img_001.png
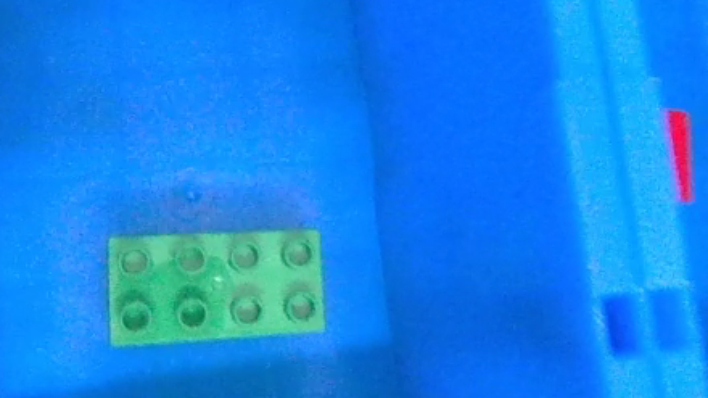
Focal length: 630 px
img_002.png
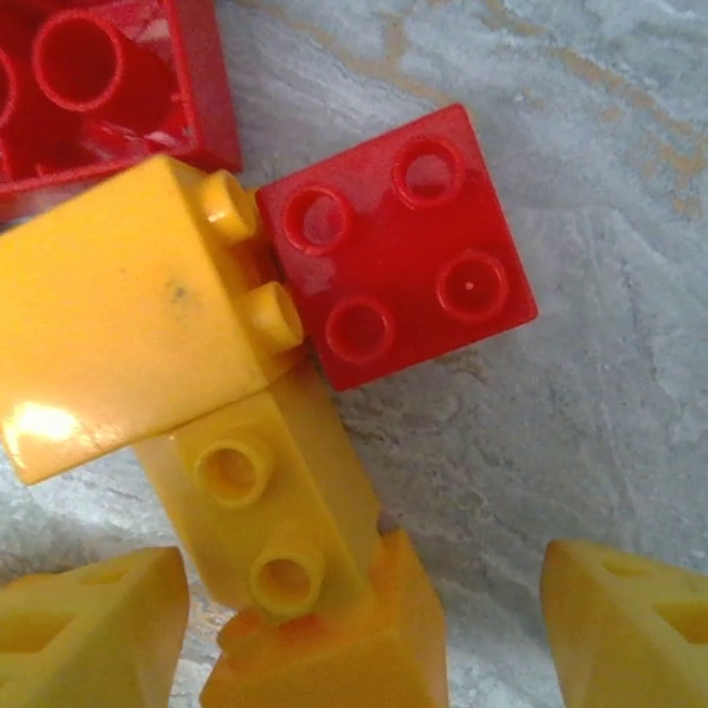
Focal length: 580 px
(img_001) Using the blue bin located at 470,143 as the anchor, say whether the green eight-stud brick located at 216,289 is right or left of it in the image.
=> Left
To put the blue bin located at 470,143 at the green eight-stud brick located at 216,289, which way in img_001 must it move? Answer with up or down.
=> Down
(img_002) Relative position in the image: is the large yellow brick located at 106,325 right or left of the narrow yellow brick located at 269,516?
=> Left
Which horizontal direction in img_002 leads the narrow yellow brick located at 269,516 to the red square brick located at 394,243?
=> Right
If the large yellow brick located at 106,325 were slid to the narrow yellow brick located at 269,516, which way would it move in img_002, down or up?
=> Down
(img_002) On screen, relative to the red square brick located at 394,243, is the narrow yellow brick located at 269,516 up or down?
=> Down
